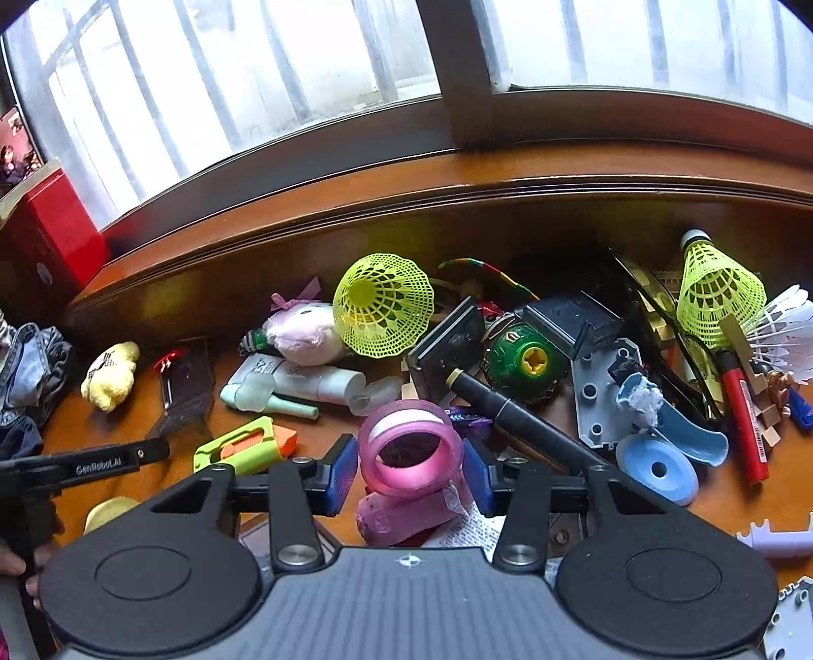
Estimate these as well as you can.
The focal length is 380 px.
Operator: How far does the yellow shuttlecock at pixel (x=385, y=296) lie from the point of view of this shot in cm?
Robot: 23.4 centimetres.
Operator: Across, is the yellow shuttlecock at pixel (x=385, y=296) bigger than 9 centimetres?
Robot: No.
